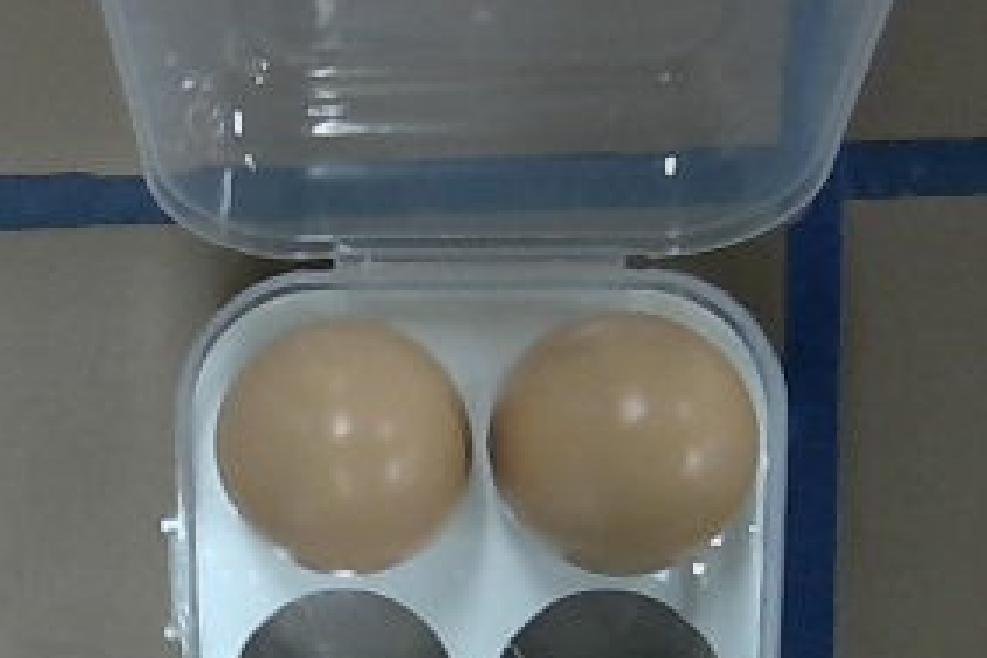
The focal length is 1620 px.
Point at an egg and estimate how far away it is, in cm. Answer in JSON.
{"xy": [621, 418], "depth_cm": 24.4}
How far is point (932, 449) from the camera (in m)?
0.301
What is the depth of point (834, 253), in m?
0.295
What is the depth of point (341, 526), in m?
0.249
